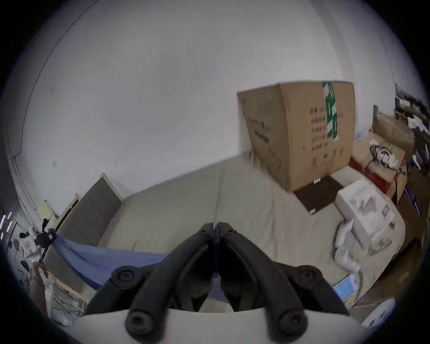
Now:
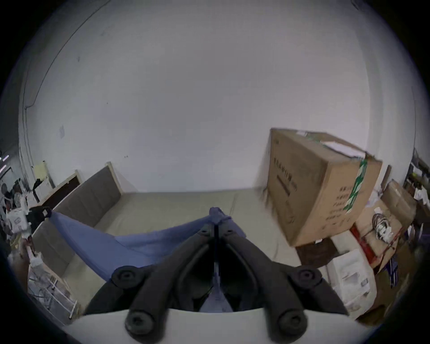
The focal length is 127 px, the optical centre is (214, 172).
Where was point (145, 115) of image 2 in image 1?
[122, 118]
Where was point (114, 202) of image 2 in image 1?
[116, 209]
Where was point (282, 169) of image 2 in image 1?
[256, 122]
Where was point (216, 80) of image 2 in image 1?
[174, 67]
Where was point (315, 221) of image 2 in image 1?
[302, 156]
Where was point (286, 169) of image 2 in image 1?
[258, 120]
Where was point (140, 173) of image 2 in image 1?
[132, 174]
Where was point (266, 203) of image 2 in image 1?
[253, 162]
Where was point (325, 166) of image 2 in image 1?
[279, 89]
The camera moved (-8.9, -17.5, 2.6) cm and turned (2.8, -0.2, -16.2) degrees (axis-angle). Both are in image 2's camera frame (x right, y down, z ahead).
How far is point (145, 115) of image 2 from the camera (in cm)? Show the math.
Match in image 1: (122, 118)
Lens distortion: too large to triangulate
Estimated depth ≈ 85.6 cm
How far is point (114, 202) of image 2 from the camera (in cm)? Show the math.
Match in image 1: (116, 209)
Lens distortion: too large to triangulate
Estimated depth ≈ 101.5 cm
